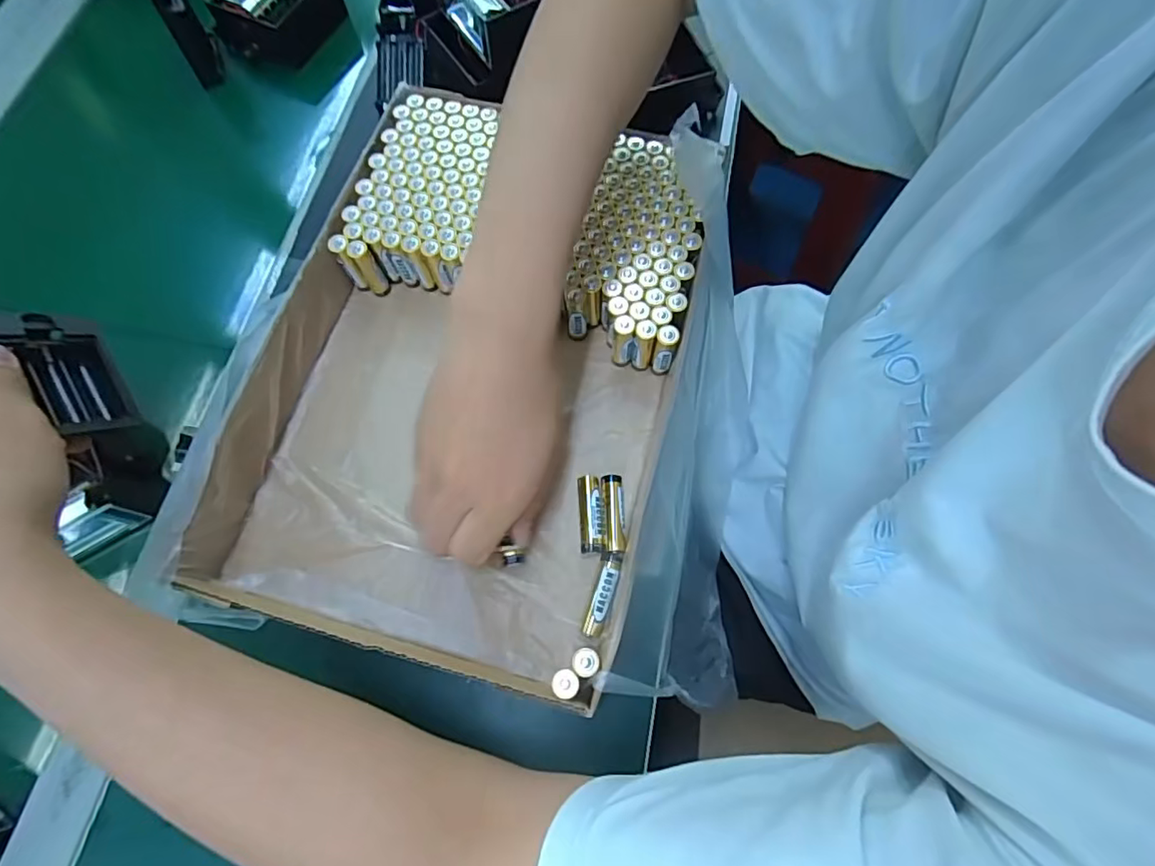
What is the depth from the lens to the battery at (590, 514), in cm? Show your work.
Opposite edges: (589, 474), (593, 553)
True size parallel to the image plane ≈ 5.1 cm
Size in the image = √((593 - 589)² + (553 - 474)²) = 79 px
Focal length ≈ 550 px
Depth = focal length × true size / size in the image = 550 × 5.1 / 79 = 35.5 cm
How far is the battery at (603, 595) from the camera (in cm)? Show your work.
Opposite edges: (616, 554), (590, 638)
True size parallel to the image plane ≈ 5.3 cm
Size in the image = √((616 - 590)² + (638 - 554)²) = 88 px
Depth = focal length × true size / size in the image = 550 × 5.3 / 88 = 33.1 cm
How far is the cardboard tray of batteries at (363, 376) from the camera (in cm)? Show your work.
Opposite edges: (222, 423), (680, 574)
True size parallel to the image plane ≈ 32.5 cm
Size in the image = √((680 - 222)² + (574 - 423)²) = 482 px
Depth = focal length × true size / size in the image = 550 × 32.5 / 482 = 37.1 cm
